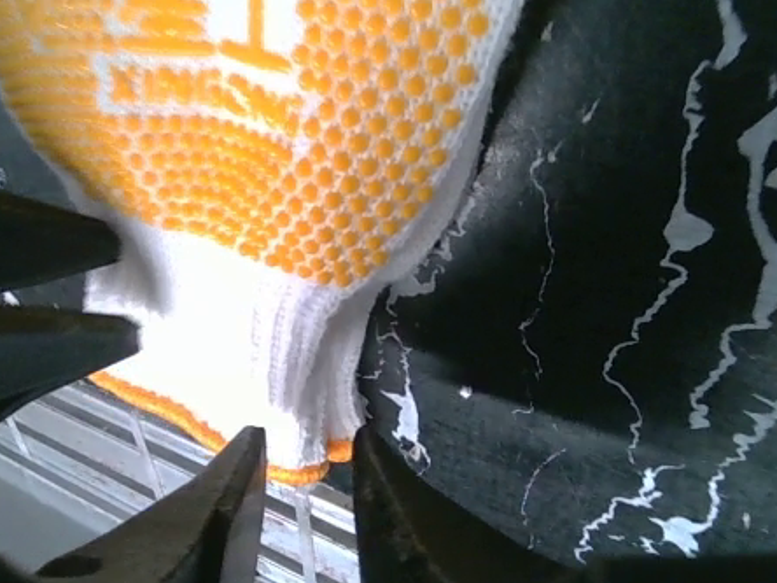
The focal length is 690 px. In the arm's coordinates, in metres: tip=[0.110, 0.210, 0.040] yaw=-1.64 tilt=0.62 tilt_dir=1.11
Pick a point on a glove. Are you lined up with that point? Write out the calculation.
Glove: at (256, 93)
Spot straight below the gripper: (363, 385)
Error right in the image: about -0.018 m
Error up in the image: about 0.069 m
Image right, in the arm's axes = (cos(yaw), sin(yaw)) = (cos(-1.64), sin(-1.64)) = (-0.069, -0.998)
Image up, in the arm's axes = (-sin(yaw), cos(yaw)) = (0.998, -0.069)
Move = error right * image right + error up * image up = -0.018 * (-0.069, -0.998) + 0.069 * (0.998, -0.069) = (0.070, 0.013) m
Goal = tip + move = (0.110, 0.210) + (0.070, 0.013) = (0.180, 0.223) m
Length of the move = sqrt(0.070^2 + 0.013^2) = 0.071 m
Lined up (within 0.02 m)? 0.071 >= 0.02, so no
